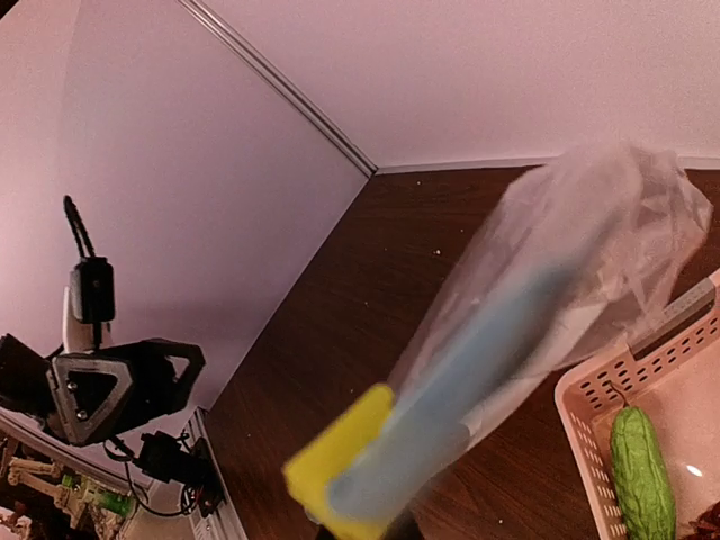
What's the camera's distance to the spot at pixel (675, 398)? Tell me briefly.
Roughly 0.227 metres.
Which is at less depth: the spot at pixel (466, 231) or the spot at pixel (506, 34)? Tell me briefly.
It's the spot at pixel (506, 34).
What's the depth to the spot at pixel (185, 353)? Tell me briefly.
I'd say 0.263 metres.
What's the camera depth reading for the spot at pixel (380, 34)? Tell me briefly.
Maybe 0.517 metres.
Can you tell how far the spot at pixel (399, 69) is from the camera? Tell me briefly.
0.565 metres or so.
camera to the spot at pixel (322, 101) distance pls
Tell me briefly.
0.800 metres.
